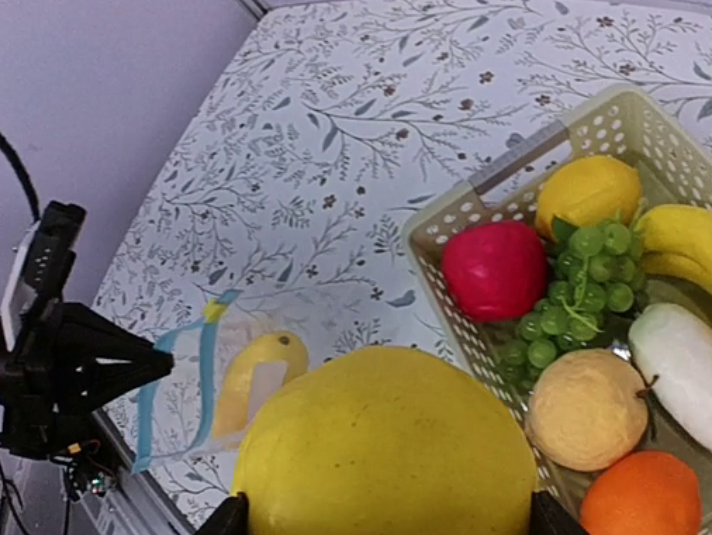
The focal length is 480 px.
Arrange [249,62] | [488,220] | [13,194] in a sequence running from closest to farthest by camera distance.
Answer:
[488,220] < [13,194] < [249,62]

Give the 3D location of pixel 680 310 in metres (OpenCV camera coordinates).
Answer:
(0.203, 0.027, 0.253)

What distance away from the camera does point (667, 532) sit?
0.187m

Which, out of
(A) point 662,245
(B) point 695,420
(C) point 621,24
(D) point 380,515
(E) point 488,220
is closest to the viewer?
(D) point 380,515

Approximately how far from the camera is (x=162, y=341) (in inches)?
12.24

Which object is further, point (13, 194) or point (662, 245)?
point (13, 194)

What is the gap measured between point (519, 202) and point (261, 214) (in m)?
0.320

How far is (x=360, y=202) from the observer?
1.595 ft

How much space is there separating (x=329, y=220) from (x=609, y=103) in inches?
11.75

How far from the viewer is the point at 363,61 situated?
576mm

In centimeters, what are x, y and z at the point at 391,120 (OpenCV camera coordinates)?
(3.8, -16.1, 50.9)

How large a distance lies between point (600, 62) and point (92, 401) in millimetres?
519

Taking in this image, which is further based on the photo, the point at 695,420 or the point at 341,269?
the point at 341,269

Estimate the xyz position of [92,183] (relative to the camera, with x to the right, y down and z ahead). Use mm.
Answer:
(-442, -140, 714)

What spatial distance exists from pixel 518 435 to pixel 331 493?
4.1 cm

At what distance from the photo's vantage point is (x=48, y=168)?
648 millimetres

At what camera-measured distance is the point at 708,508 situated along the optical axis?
8.65 inches

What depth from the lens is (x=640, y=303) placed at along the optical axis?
29.1cm

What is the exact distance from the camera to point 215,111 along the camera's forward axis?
2.387 feet

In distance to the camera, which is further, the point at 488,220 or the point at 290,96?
the point at 290,96

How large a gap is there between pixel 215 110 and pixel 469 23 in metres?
0.424

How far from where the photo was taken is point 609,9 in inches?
16.20

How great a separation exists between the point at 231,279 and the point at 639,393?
1.447ft
